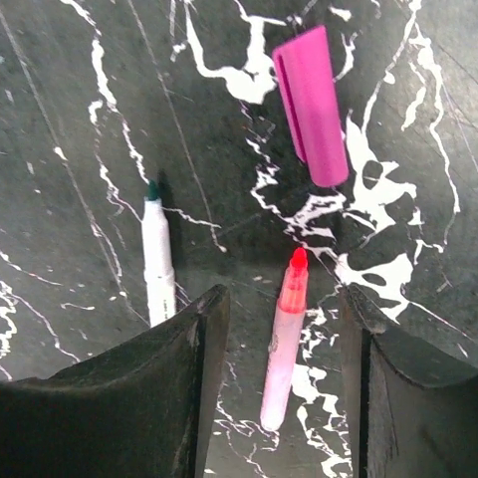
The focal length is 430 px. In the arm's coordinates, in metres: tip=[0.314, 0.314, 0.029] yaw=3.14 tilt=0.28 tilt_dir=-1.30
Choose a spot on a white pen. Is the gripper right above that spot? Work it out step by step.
White pen: pixel (155, 224)
Spot straight below the gripper: (284, 277)
Offset right in the image ≈ -0.041 m
Offset up in the image ≈ 0.024 m
Image right, in the arm's axes = (cos(yaw), sin(yaw)) = (cos(3.14), sin(3.14)) = (-1.000, 0.002)
Image up, in the arm's axes = (-sin(yaw), cos(yaw)) = (-0.002, -1.000)
Move = offset right × image right + offset up × image up = -0.041 × (-1.000, 0.002) + 0.024 × (-0.002, -1.000) = (0.041, -0.024) m
Goal = tip + move = (0.314, 0.314) + (0.041, -0.024) = (0.355, 0.290) m
Length of the move = √(0.041² + (-0.024)²) = 0.048 m
Lined up (within 0.02 m)? 0.048 ≥ 0.02, so no
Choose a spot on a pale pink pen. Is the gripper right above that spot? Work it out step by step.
Pale pink pen: pixel (290, 311)
Spot straight below the gripper: (284, 277)
Offset right in the image ≈ 0.002 m
Offset up in the image ≈ -0.015 m
Image right, in the arm's axes = (cos(yaw), sin(yaw)) = (cos(3.14), sin(3.14)) = (-1.000, 0.002)
Image up, in the arm's axes = (-sin(yaw), cos(yaw)) = (-0.002, -1.000)
Move = offset right × image right + offset up × image up = 0.002 × (-1.000, 0.002) + (-0.015) × (-0.002, -1.000) = (-0.002, 0.015) m
Goal = tip + move = (0.314, 0.314) + (-0.002, 0.015) = (0.312, 0.329) m
Length of the move = √((-0.002)² + 0.015²) = 0.015 m
Lined up (within 0.02 m)? 0.015 < 0.02, so yes
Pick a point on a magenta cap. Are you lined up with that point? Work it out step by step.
Magenta cap: pixel (302, 55)
Spot straight below the gripper: (284, 277)
Offset right in the image ≈ 0.008 m
Offset up in the image ≈ 0.077 m
Image right, in the arm's axes = (cos(yaw), sin(yaw)) = (cos(3.14), sin(3.14)) = (-1.000, 0.002)
Image up, in the arm's axes = (-sin(yaw), cos(yaw)) = (-0.002, -1.000)
Move = offset right × image right + offset up × image up = 0.008 × (-1.000, 0.002) + 0.077 × (-0.002, -1.000) = (-0.008, -0.077) m
Goal = tip + move = (0.314, 0.314) + (-0.008, -0.077) = (0.306, 0.237) m
Length of the move = √((-0.008)² + (-0.077)²) = 0.077 m
Lined up (within 0.02 m)? 0.077 ≥ 0.02, so no
